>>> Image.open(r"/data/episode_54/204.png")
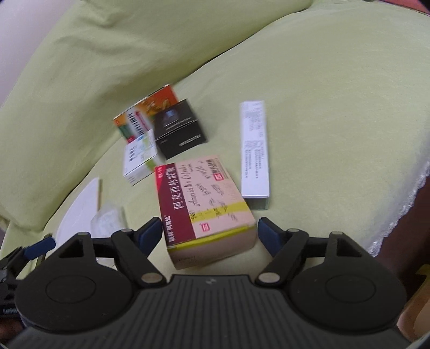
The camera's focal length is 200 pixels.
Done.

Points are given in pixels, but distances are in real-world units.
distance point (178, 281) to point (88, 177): 0.600 m
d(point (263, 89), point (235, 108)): 0.059 m
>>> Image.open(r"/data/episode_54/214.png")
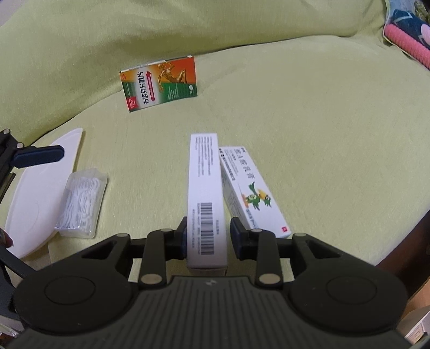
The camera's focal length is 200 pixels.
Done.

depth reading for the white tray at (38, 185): 0.277 m
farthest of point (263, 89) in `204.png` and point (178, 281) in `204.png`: Point (263, 89) in `204.png`
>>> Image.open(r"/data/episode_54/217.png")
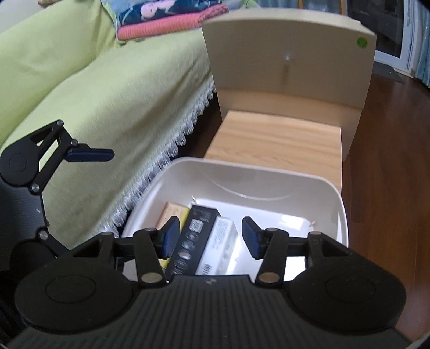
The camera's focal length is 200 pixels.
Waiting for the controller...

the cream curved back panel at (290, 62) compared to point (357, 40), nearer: Point (357, 40)
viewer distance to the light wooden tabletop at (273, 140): 0.457 m
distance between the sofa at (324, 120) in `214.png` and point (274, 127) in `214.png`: 0.077 m
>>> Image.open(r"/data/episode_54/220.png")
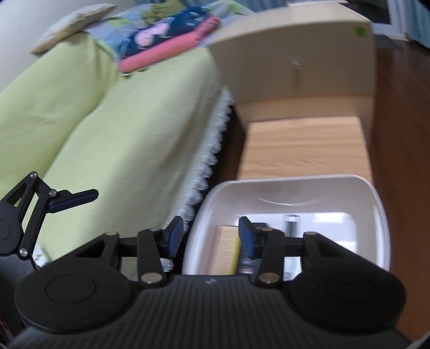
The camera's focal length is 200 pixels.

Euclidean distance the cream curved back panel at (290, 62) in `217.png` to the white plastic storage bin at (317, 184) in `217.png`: 0.292 m
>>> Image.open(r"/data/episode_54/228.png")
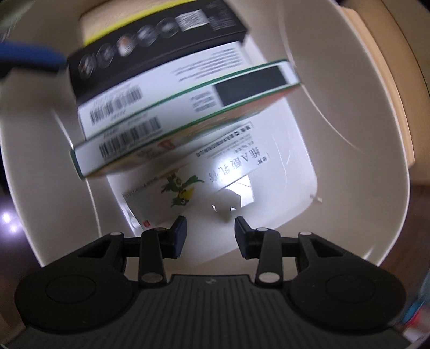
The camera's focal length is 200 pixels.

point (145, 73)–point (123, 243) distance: 0.101 m
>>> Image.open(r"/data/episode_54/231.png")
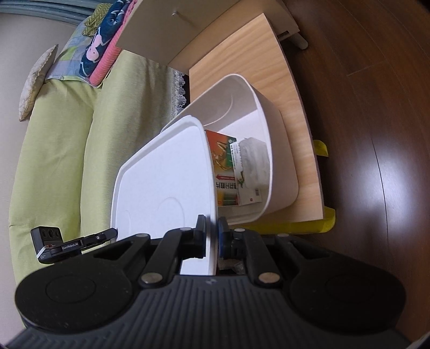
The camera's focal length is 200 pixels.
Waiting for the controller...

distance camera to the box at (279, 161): 0.261 m
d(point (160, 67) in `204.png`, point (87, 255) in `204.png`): 0.581 m
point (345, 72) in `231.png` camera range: 0.404 m
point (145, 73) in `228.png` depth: 0.112 m
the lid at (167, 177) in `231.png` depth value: 0.208 m
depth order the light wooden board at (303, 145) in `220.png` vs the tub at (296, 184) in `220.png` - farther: The light wooden board
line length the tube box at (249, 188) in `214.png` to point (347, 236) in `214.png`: 0.114 m
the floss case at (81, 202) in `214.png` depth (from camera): 0.199 m
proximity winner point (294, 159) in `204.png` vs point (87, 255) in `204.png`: Point (87, 255) in `204.png`
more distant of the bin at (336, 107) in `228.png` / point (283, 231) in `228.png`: Point (283, 231) in `228.png`
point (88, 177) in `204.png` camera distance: 0.531 m
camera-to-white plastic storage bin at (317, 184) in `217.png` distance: 0.260 m
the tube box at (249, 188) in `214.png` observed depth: 0.196 m
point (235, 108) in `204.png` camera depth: 0.324 m
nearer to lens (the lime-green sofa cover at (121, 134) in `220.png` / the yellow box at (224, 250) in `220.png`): The yellow box
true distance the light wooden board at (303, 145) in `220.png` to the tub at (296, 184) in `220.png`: 0.197 m
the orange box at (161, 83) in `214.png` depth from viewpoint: 0.346 m
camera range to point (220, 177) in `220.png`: 0.789 m
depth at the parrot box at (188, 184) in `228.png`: 0.188 m
